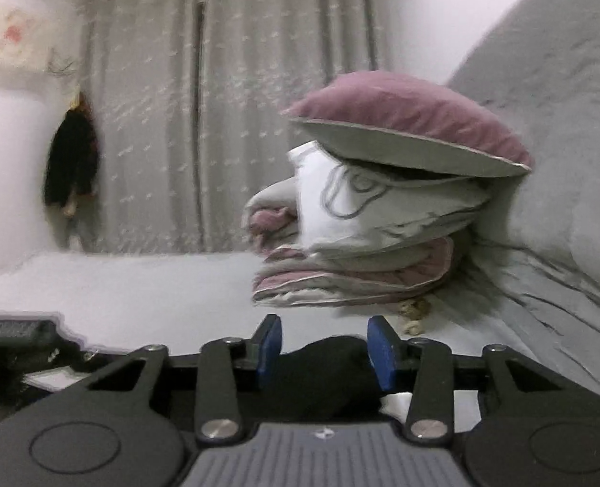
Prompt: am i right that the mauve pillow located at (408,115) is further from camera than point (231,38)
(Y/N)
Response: N

